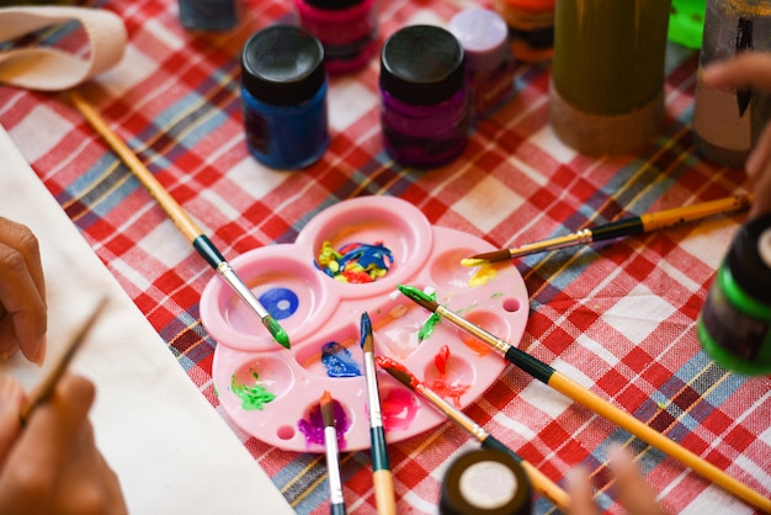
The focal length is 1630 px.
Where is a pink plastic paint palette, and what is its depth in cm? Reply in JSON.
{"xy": [341, 317], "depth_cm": 83.9}
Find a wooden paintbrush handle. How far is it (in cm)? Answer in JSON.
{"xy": [137, 168], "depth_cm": 91.3}
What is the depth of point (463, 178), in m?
0.91
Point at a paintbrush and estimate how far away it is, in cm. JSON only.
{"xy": [618, 228], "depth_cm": 86.7}
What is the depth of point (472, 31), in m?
0.93
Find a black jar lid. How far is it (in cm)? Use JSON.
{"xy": [282, 65], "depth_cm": 89.1}
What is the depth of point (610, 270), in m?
0.86
